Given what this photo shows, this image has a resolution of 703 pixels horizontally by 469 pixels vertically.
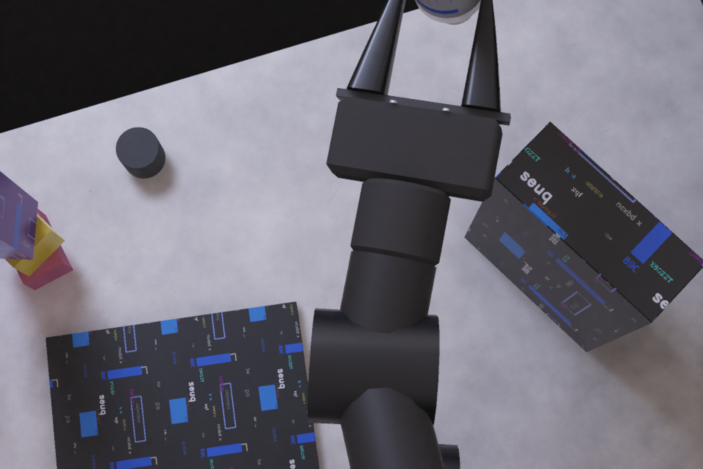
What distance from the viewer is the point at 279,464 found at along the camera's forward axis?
0.913 meters

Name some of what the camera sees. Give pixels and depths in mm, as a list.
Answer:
- box (580, 242): 752 mm

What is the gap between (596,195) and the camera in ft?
2.490

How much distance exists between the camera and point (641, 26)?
1.011m

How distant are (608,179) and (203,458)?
418 mm

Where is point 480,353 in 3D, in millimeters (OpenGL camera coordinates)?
(115, -106, -946)

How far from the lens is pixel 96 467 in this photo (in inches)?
35.93

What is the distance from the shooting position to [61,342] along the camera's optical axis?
36.80 inches

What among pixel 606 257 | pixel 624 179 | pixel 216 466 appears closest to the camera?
pixel 606 257

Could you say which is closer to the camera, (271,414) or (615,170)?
(271,414)

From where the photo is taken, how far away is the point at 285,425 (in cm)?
92.0

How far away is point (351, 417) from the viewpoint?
0.635 m

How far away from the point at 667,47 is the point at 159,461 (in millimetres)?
603

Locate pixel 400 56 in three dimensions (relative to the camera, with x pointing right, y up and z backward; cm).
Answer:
(4.6, 16.8, -100.4)

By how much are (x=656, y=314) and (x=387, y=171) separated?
22.7 cm

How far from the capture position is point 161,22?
145.7 cm

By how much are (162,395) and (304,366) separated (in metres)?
0.126

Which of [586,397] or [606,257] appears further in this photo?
[586,397]
